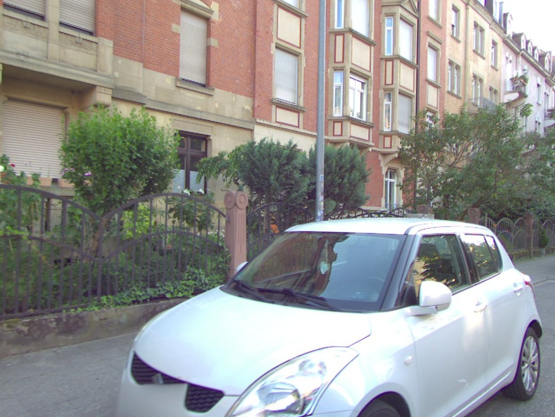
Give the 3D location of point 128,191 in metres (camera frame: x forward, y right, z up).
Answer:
(5.22, -1.84, 0.20)

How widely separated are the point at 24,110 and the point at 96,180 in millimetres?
5936

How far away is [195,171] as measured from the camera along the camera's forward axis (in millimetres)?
13734

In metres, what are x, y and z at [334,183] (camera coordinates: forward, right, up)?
(8.29, 1.03, 0.44)

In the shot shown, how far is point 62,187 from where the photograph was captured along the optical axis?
7.73m

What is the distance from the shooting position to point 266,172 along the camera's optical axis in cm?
743

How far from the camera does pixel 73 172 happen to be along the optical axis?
16.0ft

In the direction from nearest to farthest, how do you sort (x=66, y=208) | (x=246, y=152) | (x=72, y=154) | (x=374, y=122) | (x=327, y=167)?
(x=66, y=208), (x=72, y=154), (x=246, y=152), (x=327, y=167), (x=374, y=122)

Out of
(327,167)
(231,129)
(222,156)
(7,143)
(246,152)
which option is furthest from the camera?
(231,129)

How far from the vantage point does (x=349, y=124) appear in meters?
18.8

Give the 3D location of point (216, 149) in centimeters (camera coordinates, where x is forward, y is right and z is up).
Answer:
(1399, -198, 183)

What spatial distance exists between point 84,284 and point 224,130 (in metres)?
9.45

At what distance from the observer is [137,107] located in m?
5.09

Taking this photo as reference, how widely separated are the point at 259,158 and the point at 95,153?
310 cm

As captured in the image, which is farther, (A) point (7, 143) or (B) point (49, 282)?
(A) point (7, 143)

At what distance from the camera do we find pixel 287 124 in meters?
16.3

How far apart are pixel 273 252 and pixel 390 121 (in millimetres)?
20157

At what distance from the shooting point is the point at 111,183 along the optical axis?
499cm

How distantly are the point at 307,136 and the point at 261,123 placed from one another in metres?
2.63

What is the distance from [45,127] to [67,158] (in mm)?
6031

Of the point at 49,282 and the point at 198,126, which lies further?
the point at 198,126

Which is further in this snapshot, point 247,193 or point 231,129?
point 231,129

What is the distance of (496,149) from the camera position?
15.3m
